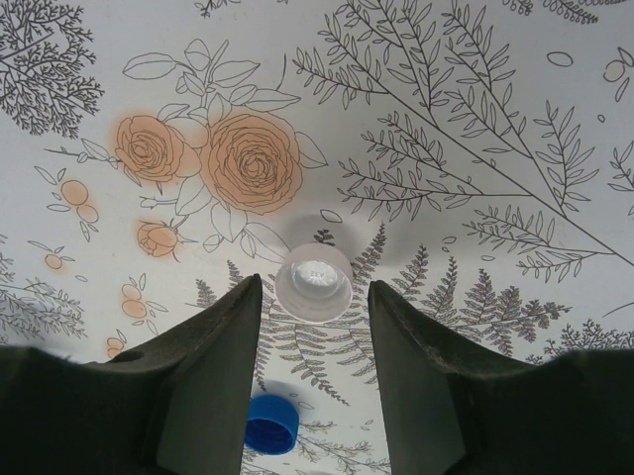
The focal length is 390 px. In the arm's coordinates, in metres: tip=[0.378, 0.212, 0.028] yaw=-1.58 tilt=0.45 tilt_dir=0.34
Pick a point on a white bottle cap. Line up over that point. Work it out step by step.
White bottle cap: pixel (313, 281)
Going straight down, the gripper lands at: (317, 276)
Gap right in the image ≈ -0.001 m
Gap up in the image ≈ -0.002 m
Image right, in the arm's axes = (cos(yaw), sin(yaw)) = (cos(-1.58), sin(-1.58)) = (-0.009, -1.000)
Image up, in the arm's axes = (-sin(yaw), cos(yaw)) = (1.000, -0.009)
Move = gap right × image right + gap up × image up = -0.001 × (-0.009, -1.000) + (-0.002) × (1.000, -0.009) = (-0.002, 0.001) m
New position = tip + move = (0.378, 0.212) + (-0.002, 0.001) = (0.376, 0.213) m
Distance to move = √((-0.002)² + 0.001²) = 0.002 m
Lined up already (within 0.02 m)? 0.002 < 0.02, so yes
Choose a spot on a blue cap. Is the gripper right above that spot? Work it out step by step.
Blue cap: pixel (273, 418)
Going straight down, the gripper lands at: (317, 276)
Gap right in the image ≈ -0.021 m
Gap up in the image ≈ -0.082 m
Image right, in the arm's axes = (cos(yaw), sin(yaw)) = (cos(-1.58), sin(-1.58)) = (-0.009, -1.000)
Image up, in the arm's axes = (-sin(yaw), cos(yaw)) = (1.000, -0.009)
Move = gap right × image right + gap up × image up = -0.021 × (-0.009, -1.000) + (-0.082) × (1.000, -0.009) = (-0.082, 0.022) m
New position = tip + move = (0.378, 0.212) + (-0.082, 0.022) = (0.296, 0.234) m
Distance to move = √((-0.082)² + 0.022²) = 0.085 m
Lined up (within 0.02 m)? 0.085 ≥ 0.02, so no
